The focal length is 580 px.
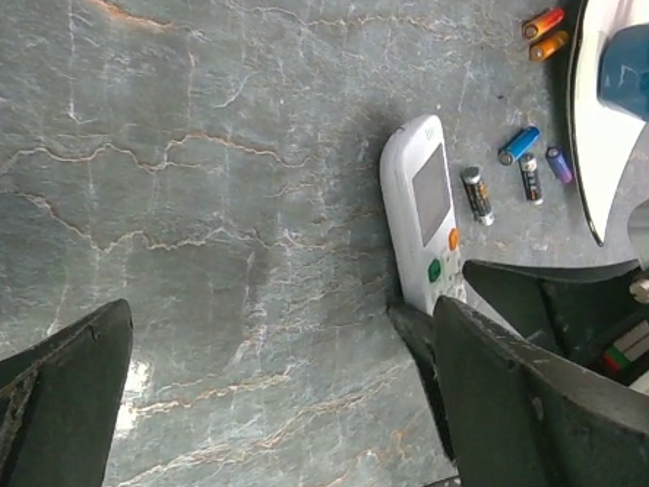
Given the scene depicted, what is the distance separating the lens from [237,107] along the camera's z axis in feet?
0.642

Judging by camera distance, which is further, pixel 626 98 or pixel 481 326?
pixel 626 98

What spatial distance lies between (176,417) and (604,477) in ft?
0.518

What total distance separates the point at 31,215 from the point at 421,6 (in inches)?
8.01

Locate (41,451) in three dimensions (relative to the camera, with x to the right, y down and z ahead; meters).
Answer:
(-0.048, 0.036, 0.095)

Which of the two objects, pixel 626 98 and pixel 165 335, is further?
pixel 626 98

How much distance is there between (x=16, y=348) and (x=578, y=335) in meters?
0.217

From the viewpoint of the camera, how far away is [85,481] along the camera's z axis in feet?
0.378

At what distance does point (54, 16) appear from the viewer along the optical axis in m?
0.143

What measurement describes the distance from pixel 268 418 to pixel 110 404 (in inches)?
4.65

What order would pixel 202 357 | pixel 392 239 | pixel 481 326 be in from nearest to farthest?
pixel 481 326 < pixel 202 357 < pixel 392 239

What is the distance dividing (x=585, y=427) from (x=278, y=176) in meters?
0.157

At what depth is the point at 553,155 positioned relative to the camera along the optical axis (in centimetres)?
42.8

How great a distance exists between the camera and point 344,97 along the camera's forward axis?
0.784 feet

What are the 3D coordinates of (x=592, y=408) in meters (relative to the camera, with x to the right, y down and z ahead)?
(0.038, 0.023, 0.082)

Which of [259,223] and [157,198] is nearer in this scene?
[157,198]

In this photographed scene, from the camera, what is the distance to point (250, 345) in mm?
224

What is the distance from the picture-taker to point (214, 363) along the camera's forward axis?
209mm

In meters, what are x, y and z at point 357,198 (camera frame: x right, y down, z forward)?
(0.014, -0.020, 0.260)

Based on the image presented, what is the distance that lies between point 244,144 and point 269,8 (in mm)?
48

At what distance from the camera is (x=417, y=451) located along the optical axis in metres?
0.358

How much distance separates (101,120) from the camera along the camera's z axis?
15.8cm

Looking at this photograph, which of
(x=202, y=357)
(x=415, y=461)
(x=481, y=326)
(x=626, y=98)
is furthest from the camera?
(x=626, y=98)
